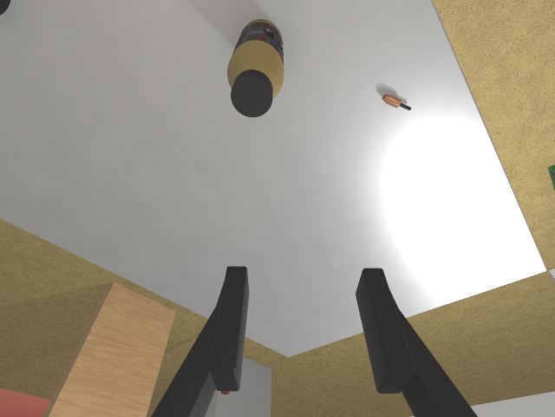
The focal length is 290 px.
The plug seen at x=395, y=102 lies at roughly 34.9 centimetres from the camera.
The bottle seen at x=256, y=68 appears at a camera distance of 21.5 centimetres.
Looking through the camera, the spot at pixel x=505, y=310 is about 198.9 centimetres away.
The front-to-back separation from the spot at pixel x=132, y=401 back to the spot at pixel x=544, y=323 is 55.7 centimetres.
